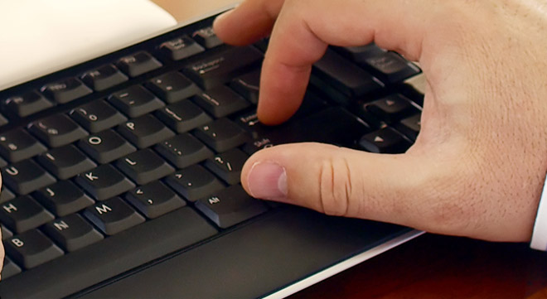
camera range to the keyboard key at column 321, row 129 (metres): 0.520
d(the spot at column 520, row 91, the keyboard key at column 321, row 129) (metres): 0.086
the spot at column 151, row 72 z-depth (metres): 0.543
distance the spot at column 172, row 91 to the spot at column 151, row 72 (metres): 0.020
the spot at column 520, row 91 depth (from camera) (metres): 0.477
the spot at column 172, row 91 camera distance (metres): 0.529
